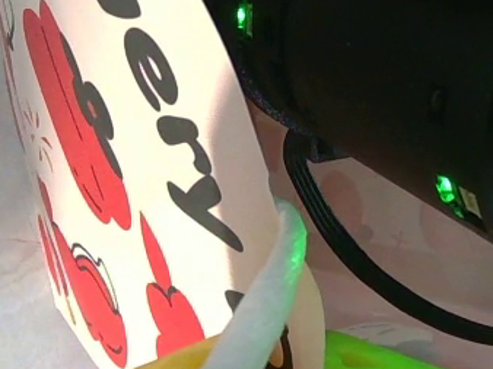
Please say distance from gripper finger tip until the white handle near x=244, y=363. Approximately 0.027 m.
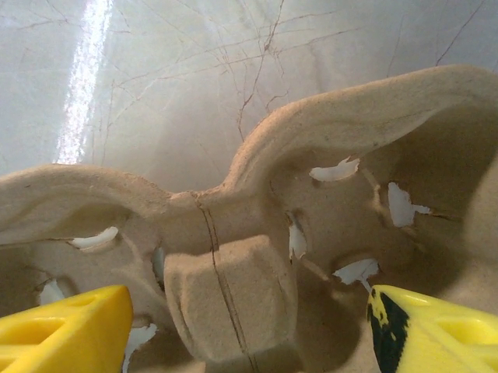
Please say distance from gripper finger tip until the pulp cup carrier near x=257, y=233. Approximately 0.021 m.
